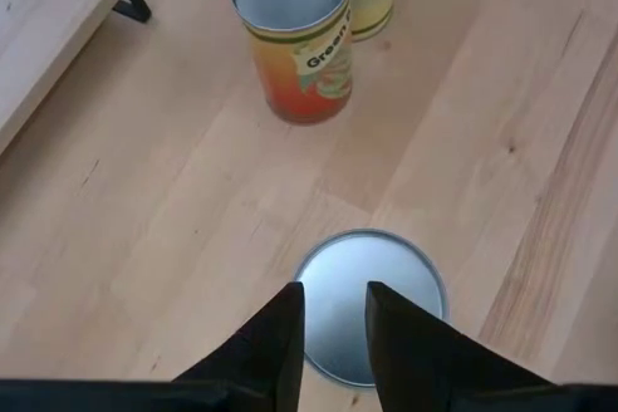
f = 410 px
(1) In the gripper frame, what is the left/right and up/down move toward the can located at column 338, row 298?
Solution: 0.8 cm right, 3.3 cm down.
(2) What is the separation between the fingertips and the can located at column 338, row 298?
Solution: 6.5 cm.
